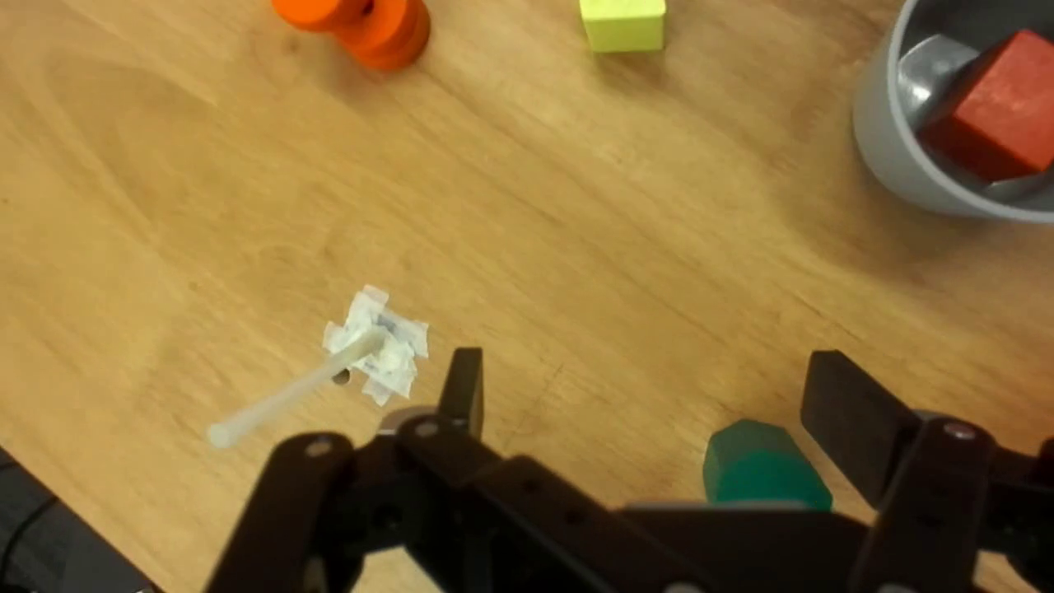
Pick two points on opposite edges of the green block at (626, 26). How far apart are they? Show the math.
True size ≈ 2.8 cm
Edges: (585, 26), (664, 26)
Size in the image = 664 - 585 = 79 px
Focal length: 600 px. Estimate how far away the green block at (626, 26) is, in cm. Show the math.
Depth = focal length * true size / size in the image = 600 * 2.8 / 79 = 21.3 cm
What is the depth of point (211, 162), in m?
0.28
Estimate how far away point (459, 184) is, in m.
0.26
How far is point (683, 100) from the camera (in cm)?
23.7
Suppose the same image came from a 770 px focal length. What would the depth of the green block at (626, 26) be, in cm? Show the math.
Depth = focal length * true size / size in the image = 770 * 2.8 / 79 = 27.3 cm
